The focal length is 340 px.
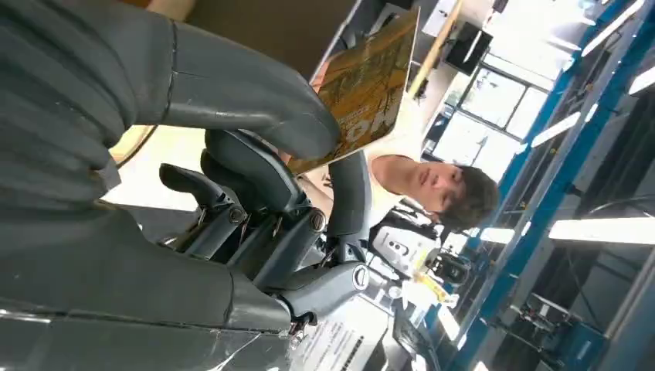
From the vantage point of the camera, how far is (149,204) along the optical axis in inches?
22.50

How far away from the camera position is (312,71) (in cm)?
30.8

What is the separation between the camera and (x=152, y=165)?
1.730ft
